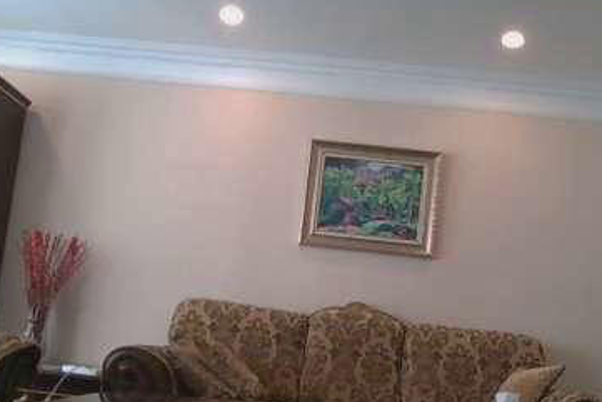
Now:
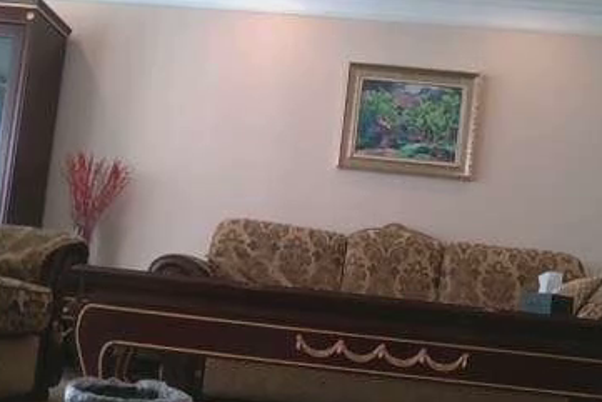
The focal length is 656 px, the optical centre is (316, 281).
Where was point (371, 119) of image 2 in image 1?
[333, 196]
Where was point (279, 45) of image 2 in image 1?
[241, 121]
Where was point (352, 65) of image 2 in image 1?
[314, 142]
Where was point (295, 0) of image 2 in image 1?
[258, 77]
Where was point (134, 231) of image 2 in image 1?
[91, 309]
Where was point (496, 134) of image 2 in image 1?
[456, 213]
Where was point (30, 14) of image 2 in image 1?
out of view
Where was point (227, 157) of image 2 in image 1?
[188, 233]
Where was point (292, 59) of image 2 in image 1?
[255, 135]
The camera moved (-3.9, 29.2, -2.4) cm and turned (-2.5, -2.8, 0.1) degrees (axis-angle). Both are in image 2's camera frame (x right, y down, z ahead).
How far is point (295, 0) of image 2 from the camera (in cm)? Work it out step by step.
Same point in image 1: (258, 77)
Lens distortion: small
With the camera's turn undone = (258, 77) rotated by (2.5, 2.8, -0.1) degrees = (289, 46)
Disparity in y = 46 - 0 = 46 px
Pixels from centre = 46 - 281 = -235 px
Depth = (focal length * move down - pixels from centre * move ahead) / disparity = (656 * 29.2 - (-235) * (-2.4)) / 46 = (19155.2 - 564) / 46 = 18591.2 / 46 = 404.2 cm
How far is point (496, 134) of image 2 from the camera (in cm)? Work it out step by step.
Same point in image 1: (456, 213)
Lens distortion: small
With the camera's turn undone = (456, 213) rotated by (2.5, 2.8, -0.1) degrees = (491, 183)
Disparity in y = 183 - 134 = 49 px
Pixels from centre = 183 - 281 = -98 px
Depth = (focal length * move down - pixels from centre * move ahead) / disparity = (656 * 29.2 - (-98) * (-2.4)) / 49 = (19155.2 - 235.2) / 49 = 18920 / 49 = 386.1 cm
